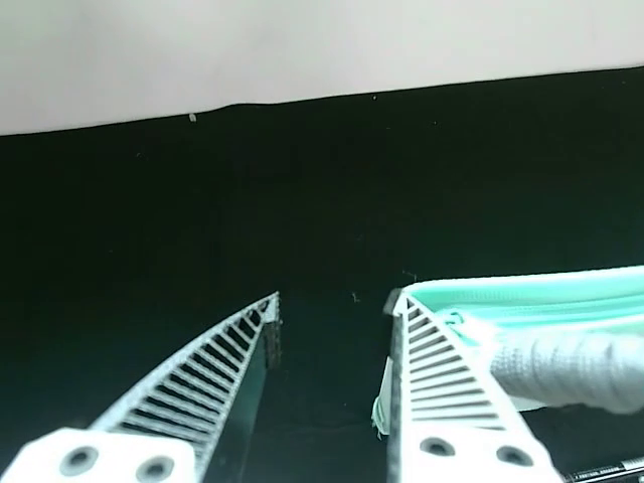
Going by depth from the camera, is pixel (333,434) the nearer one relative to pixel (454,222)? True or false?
true

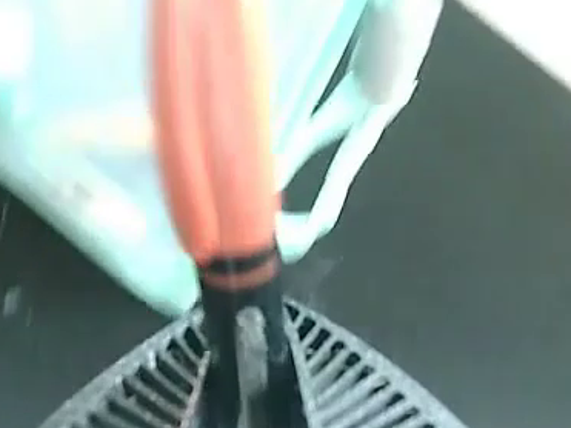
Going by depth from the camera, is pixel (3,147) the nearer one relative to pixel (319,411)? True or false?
false

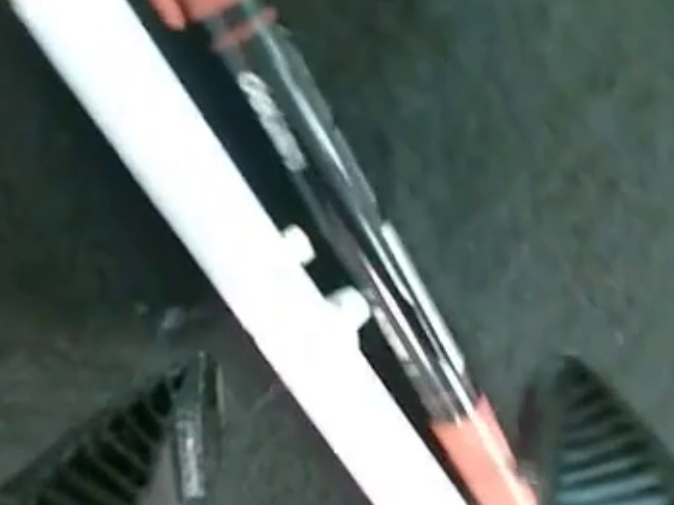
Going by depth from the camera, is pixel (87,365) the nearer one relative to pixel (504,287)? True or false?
true

